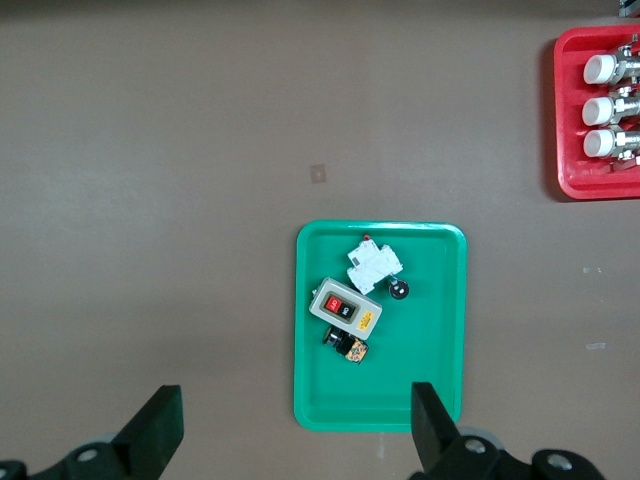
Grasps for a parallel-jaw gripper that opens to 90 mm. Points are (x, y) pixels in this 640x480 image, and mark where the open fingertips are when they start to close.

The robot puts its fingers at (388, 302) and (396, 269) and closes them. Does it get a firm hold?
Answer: Yes

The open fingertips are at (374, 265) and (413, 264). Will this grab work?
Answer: No

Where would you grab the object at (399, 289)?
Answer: [[385, 298], [404, 274]]

